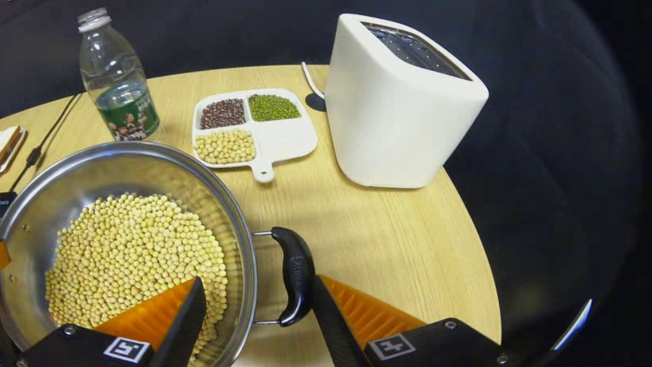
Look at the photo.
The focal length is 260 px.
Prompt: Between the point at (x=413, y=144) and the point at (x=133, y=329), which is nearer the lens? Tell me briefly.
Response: The point at (x=133, y=329), I think.

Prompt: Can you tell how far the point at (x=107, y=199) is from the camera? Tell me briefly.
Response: The point at (x=107, y=199) sits about 17.5 cm away.

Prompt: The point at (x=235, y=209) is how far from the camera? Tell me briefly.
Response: It's roughly 14.6 cm from the lens.

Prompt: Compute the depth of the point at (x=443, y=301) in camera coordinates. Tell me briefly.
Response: It's about 20.1 cm away.

